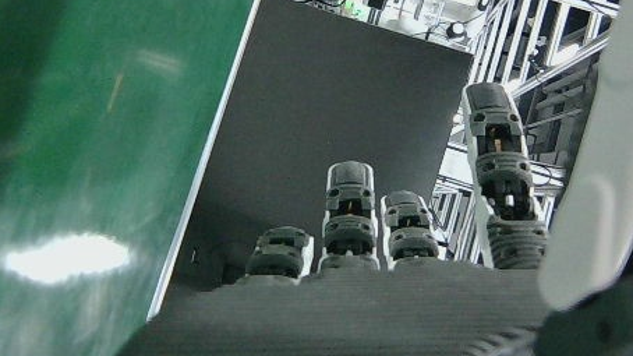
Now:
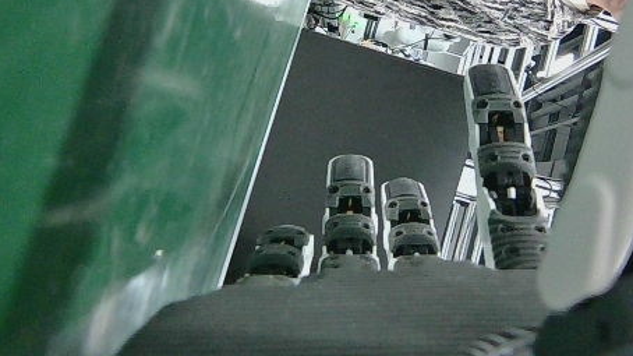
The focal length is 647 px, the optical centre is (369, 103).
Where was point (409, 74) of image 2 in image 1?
[398, 48]
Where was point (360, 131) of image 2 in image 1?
[349, 105]
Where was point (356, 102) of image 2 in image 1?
[345, 76]
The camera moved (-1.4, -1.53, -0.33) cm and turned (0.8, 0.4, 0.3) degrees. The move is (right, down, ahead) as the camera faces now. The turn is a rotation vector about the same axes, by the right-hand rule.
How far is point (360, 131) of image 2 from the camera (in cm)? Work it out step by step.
Match in image 1: (349, 105)
Lens distortion: small
Corrected for the turn = (349, 105) rotated by (-0.8, -0.4, -0.3) degrees = (345, 114)
Disparity in y = 114 - 131 = -17 px
Pixels from centre = 114 - 103 = 11 px
Depth = (focal length × move down - pixels from centre × move ahead) / disparity = (647 × (-1.53) - 11 × (-0.33)) / (-17) = (-989.91 - (-3.63)) / (-17) = -986.28 / (-17) = 58.0 cm
